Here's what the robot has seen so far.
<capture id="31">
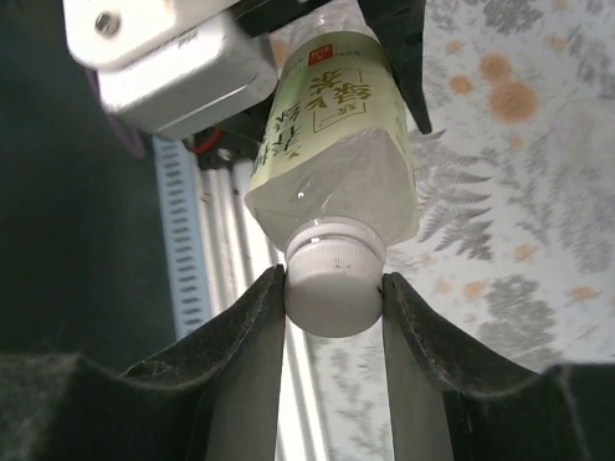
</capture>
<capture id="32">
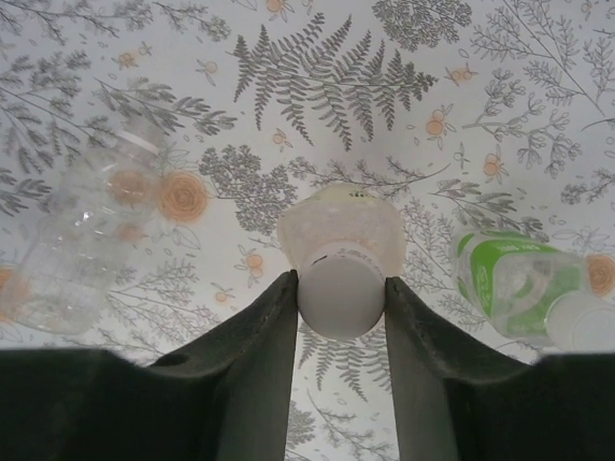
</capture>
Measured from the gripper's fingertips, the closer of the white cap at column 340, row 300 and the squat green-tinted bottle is the white cap.
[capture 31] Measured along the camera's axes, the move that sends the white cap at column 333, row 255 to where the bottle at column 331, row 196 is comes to 1 millimetre to the left, 18 millimetres up and 30 millimetres forward.
